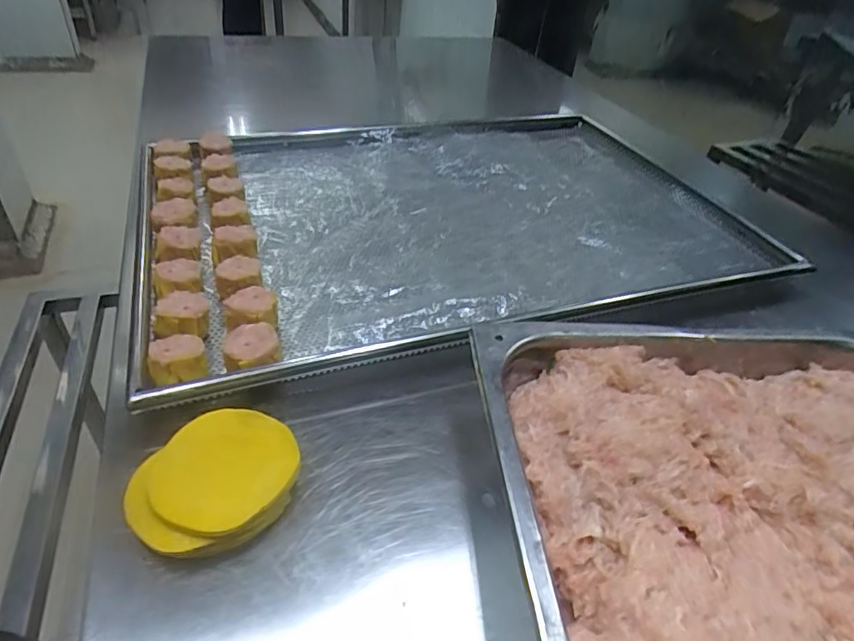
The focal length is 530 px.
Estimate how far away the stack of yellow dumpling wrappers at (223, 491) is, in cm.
30.9
